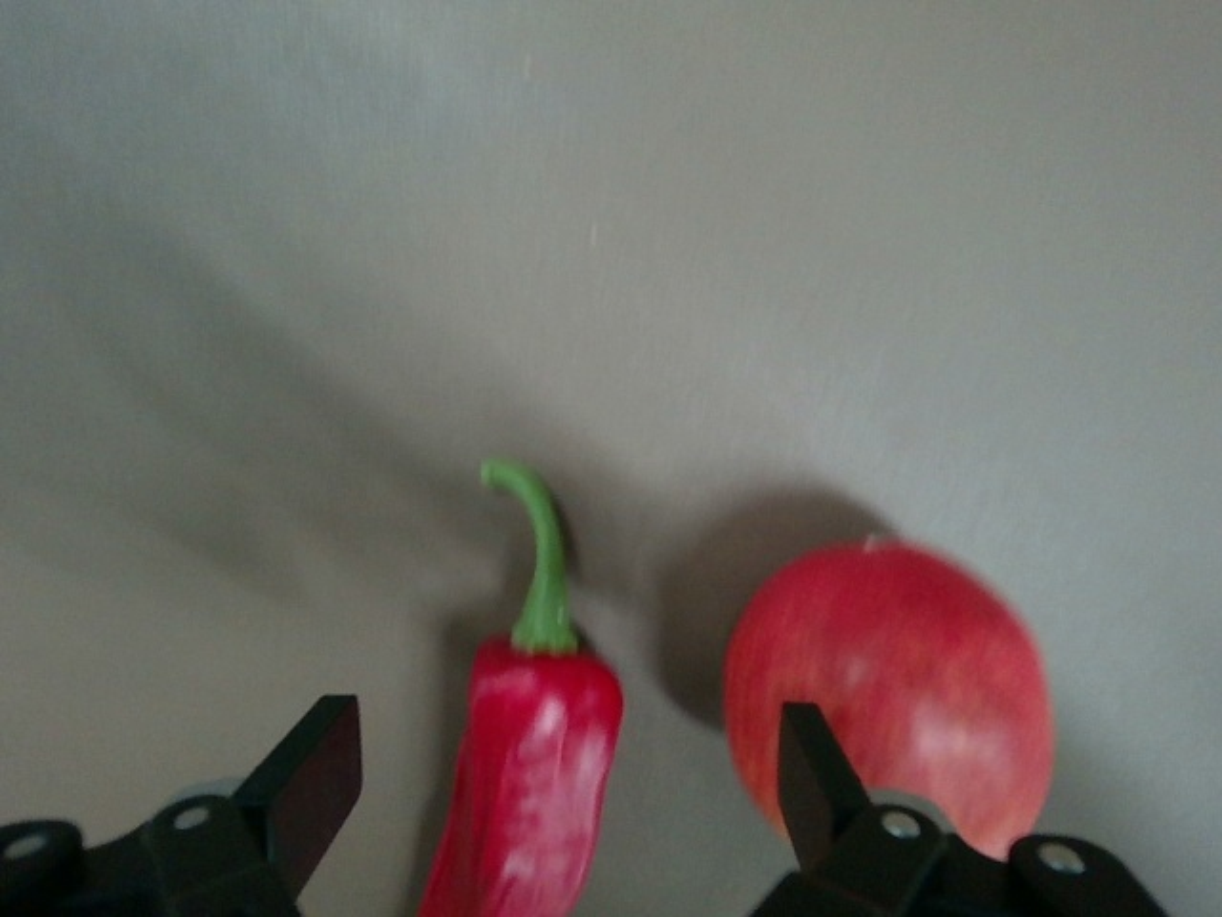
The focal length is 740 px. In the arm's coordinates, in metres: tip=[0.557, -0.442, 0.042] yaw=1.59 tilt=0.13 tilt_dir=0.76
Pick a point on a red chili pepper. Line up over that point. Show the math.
Red chili pepper: at (545, 702)
Where the gripper would land: (568, 699)
Offset right in the picture ≈ -0.006 m
Offset up in the picture ≈ 0.000 m
Picture right, in the arm's axes = (cos(yaw), sin(yaw)) = (cos(1.59), sin(1.59)) = (-0.019, 1.000)
Picture up, in the arm's axes = (-sin(yaw), cos(yaw)) = (-1.000, -0.019)
Move = offset right * picture right + offset up * picture up = -0.006 * (-0.019, 1.000) + 0.000 * (-1.000, -0.019) = (0.000, -0.006) m
Target = tip + move = (0.557, -0.442) + (0.000, -0.006) = (0.557, -0.448) m
Distance to move = sqrt(0.000^2 + (-0.006)^2) = 0.006 m
Already lined up (within 0.02 m)? 0.006 < 0.02, so yes
